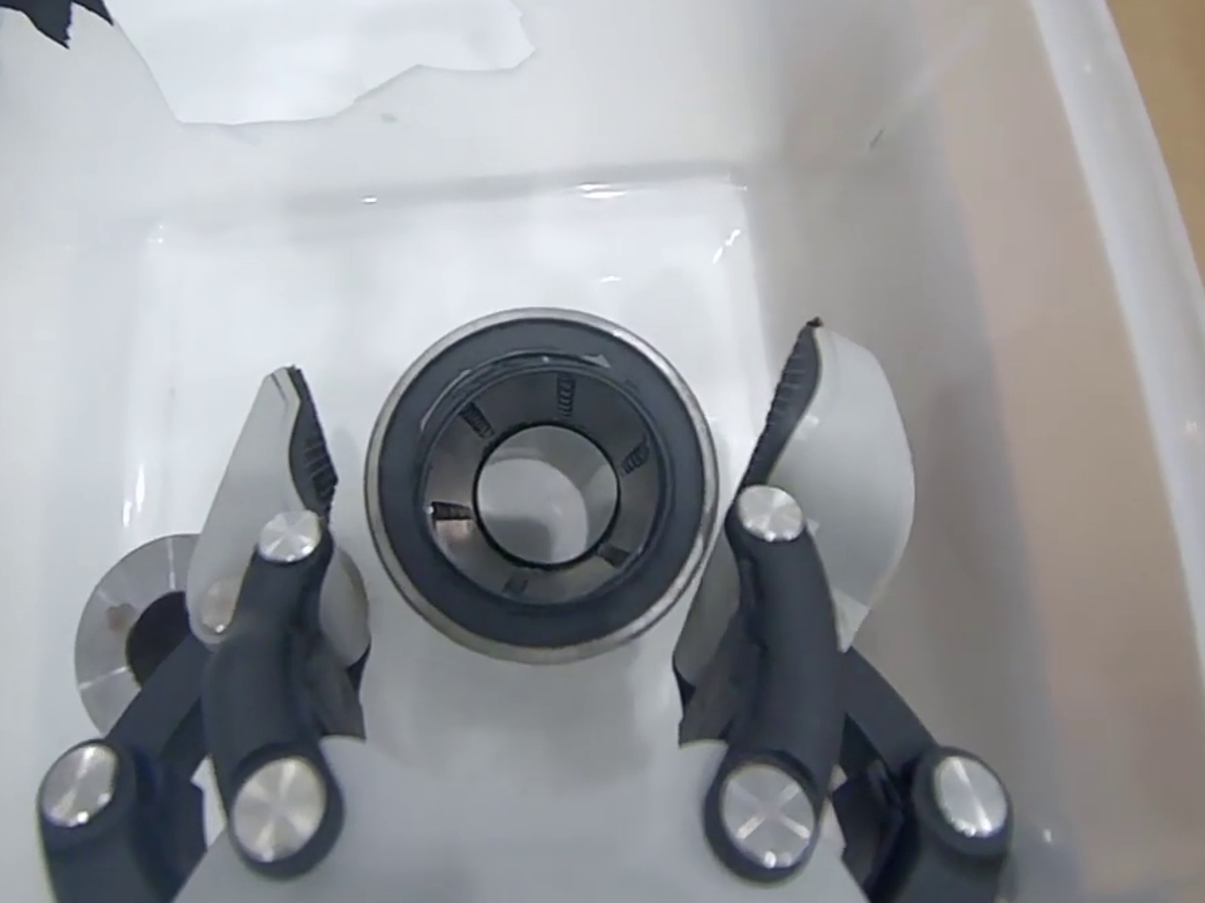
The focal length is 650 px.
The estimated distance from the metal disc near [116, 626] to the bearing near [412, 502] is 6.0 cm.
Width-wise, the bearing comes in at 5.0 cm.
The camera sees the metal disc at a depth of 10.7 cm.
